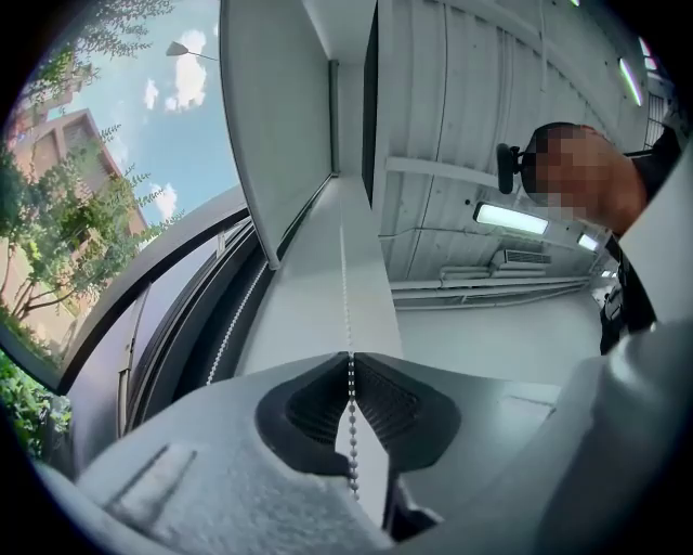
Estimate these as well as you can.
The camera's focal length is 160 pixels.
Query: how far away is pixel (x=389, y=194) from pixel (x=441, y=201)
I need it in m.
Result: Approximately 0.548 m.
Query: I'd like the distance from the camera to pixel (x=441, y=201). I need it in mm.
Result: Approximately 1424 mm.
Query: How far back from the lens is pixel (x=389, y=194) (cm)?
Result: Approximately 141.4 cm.
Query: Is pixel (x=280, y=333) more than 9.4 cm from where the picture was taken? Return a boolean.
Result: True
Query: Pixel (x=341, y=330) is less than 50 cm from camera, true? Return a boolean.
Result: True
